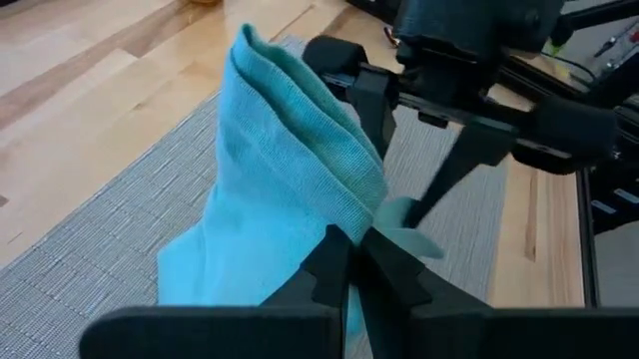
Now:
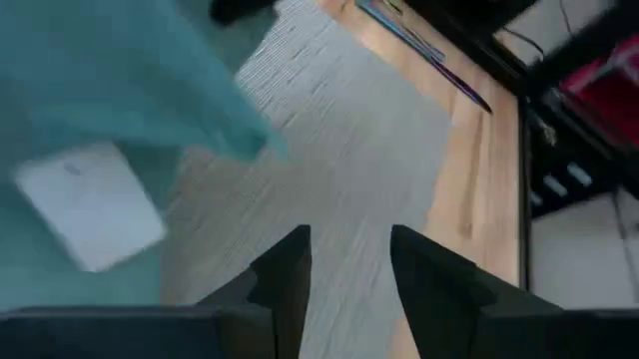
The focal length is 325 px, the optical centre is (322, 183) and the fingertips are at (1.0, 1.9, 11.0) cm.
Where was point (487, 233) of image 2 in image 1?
[550, 256]
